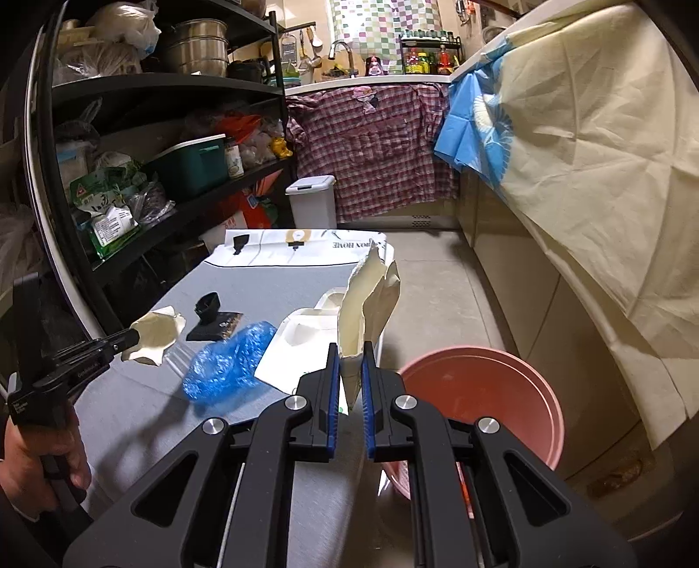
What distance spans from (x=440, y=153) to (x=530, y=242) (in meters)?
0.548

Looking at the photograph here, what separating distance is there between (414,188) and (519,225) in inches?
30.42

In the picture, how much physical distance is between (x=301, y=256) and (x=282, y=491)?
549mm

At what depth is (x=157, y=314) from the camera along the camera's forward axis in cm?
24.0

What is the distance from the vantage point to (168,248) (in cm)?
69.1

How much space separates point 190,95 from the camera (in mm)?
577

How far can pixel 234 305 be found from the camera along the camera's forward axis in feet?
1.481

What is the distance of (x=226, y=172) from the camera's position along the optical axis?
0.775 meters

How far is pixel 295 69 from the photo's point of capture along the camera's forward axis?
1355 mm

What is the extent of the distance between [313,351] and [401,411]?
0.425 feet

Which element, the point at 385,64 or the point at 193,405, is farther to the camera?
the point at 385,64

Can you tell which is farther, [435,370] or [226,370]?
[435,370]

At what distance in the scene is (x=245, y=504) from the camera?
0.124 ft

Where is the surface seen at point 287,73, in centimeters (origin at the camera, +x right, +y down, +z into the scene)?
(-39.7, -136.4, 128.2)

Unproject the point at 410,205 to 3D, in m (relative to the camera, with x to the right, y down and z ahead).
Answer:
(0.318, -0.419, 1.322)

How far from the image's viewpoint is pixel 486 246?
2.670 ft

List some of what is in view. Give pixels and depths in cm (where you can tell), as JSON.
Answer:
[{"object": "torn white paper bag", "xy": [371, 301]}, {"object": "white lidded bin", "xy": [313, 205], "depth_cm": 114.9}]

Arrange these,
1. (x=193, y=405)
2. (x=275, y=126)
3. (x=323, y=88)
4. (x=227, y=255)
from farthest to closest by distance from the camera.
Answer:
(x=275, y=126)
(x=323, y=88)
(x=227, y=255)
(x=193, y=405)
